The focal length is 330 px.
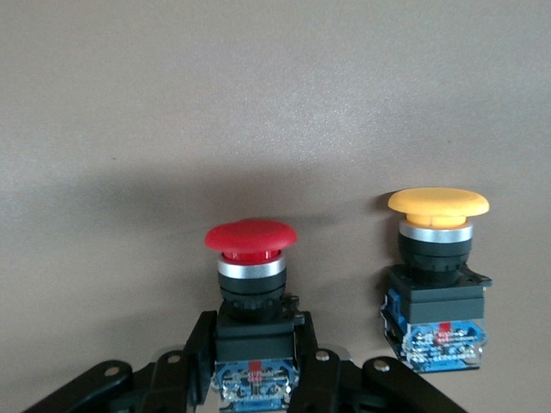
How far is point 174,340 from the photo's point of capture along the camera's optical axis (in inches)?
6.53

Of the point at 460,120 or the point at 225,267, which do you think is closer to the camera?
the point at 225,267

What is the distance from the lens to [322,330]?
16.8cm

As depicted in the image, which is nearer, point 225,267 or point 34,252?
point 225,267

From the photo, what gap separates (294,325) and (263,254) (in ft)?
0.107

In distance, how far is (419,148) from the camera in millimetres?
156

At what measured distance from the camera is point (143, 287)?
0.161m

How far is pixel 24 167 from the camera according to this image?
0.495ft

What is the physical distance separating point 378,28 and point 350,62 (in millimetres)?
19

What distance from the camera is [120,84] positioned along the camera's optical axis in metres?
0.147

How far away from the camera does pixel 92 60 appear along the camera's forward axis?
145 millimetres

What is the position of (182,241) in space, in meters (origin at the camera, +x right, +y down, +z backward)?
(-0.045, 0.016, -0.159)

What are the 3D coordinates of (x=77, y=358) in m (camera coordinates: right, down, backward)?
(-0.100, 0.076, -0.165)

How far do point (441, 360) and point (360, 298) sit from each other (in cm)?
4.3

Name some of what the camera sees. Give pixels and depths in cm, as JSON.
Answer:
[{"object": "button", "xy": [251, 257], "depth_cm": 13.3}]

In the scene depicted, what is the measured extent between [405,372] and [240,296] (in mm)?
65

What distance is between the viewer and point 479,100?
154mm
